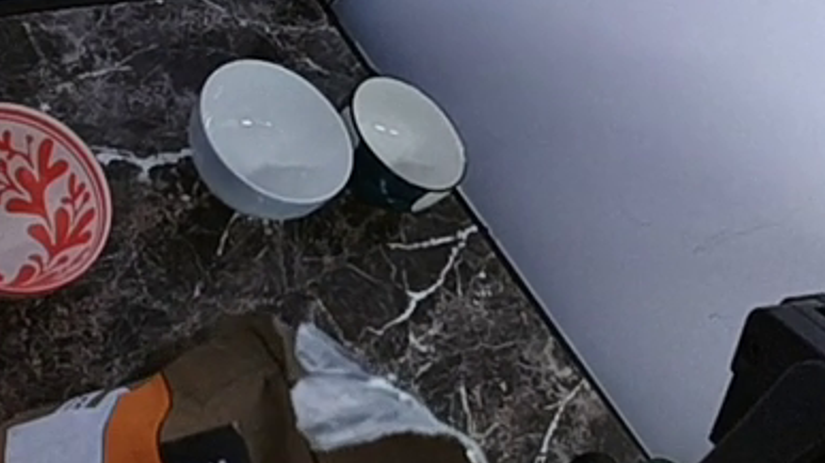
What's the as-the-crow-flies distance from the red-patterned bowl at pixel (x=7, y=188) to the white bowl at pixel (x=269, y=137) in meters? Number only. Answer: 0.197
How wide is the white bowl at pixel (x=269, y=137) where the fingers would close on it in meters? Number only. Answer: 0.114
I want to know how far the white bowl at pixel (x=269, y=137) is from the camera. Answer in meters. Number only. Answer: 0.516
